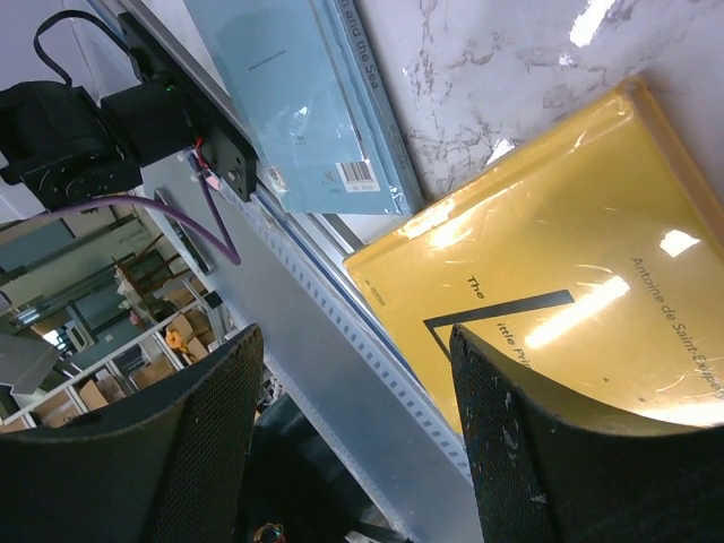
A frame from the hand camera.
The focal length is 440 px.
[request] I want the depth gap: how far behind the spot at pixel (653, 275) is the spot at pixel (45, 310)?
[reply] Roughly 4111 mm
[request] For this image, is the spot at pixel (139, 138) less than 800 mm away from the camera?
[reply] Yes
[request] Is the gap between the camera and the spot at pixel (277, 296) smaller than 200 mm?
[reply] No
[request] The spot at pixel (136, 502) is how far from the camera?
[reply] Roughly 65 mm
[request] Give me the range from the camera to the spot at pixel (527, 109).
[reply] Roughly 158 mm
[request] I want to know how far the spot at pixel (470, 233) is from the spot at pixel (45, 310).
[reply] Roughly 5117 mm
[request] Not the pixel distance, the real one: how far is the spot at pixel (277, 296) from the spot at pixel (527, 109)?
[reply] Roughly 409 mm
